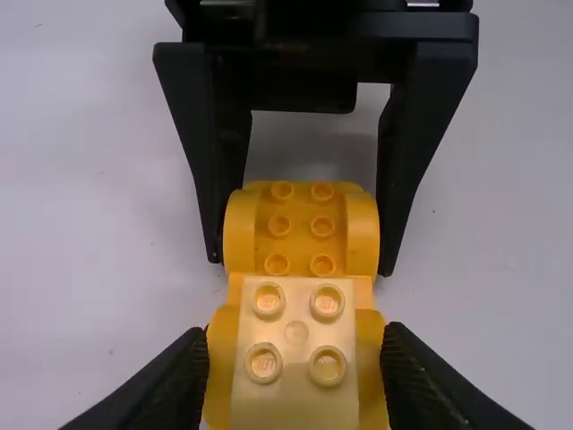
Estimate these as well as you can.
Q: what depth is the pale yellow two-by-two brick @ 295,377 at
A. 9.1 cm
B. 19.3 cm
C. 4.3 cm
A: A.
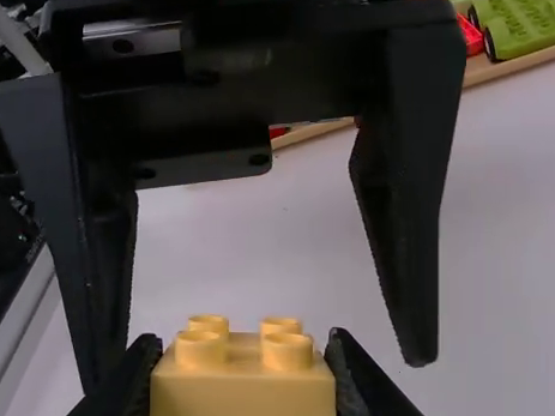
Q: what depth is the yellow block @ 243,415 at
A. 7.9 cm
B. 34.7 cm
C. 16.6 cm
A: A.
